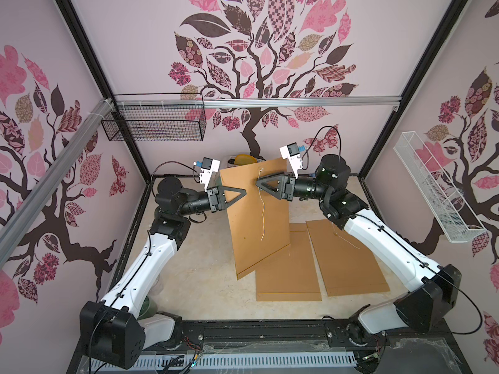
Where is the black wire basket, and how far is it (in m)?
(144, 124), 1.224 m
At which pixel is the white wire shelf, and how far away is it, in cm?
(420, 166), 87.2 cm
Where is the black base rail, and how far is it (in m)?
(411, 346), 0.737 m
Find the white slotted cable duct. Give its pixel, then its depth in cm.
(278, 359), 71.3 cm
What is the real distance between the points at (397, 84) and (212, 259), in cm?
103.0
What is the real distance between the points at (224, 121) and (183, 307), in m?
0.79
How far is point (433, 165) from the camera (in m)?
0.81
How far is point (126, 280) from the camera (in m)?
0.45
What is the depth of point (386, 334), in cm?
77.5
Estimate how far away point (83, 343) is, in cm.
40.9
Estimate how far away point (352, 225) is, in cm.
51.6
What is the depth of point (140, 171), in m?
1.20
